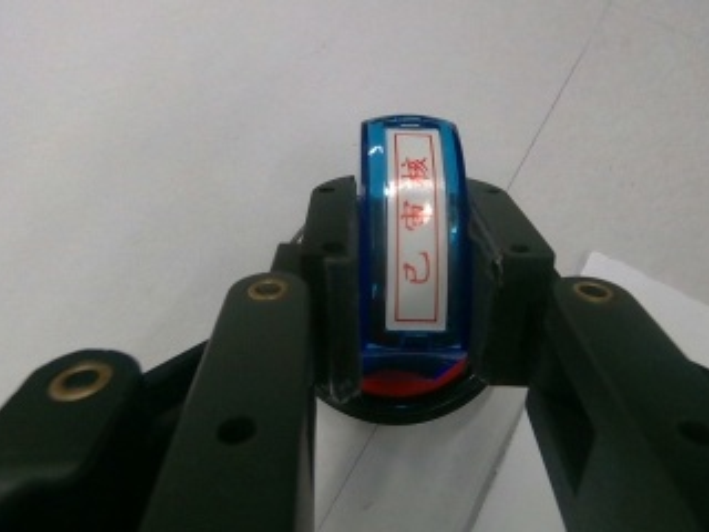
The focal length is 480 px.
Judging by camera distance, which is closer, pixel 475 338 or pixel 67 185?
pixel 475 338

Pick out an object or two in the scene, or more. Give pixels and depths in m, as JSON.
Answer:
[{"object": "blue stamp", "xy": [415, 251], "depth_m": 0.093}]

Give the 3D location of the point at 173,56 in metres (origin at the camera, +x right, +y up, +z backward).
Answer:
(-0.067, 0.078, -0.182)

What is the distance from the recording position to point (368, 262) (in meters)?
0.094

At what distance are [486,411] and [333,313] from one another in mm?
74

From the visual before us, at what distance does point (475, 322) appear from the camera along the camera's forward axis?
0.301ft

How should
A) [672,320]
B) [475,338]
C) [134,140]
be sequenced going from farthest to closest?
[134,140]
[672,320]
[475,338]

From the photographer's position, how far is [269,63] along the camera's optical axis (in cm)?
18.0

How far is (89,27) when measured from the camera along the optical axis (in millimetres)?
187

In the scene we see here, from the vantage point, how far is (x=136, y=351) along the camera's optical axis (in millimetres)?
143

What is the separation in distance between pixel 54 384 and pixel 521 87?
0.563 ft

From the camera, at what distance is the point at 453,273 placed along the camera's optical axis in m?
0.094

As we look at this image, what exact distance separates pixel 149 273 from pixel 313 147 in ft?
0.222

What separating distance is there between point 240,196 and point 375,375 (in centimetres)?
8.0

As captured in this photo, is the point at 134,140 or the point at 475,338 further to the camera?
the point at 134,140

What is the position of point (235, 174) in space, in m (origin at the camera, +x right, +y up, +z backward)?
(-0.040, 0.031, -0.163)

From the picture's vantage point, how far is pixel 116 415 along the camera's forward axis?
5.7cm

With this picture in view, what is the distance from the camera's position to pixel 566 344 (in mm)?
72
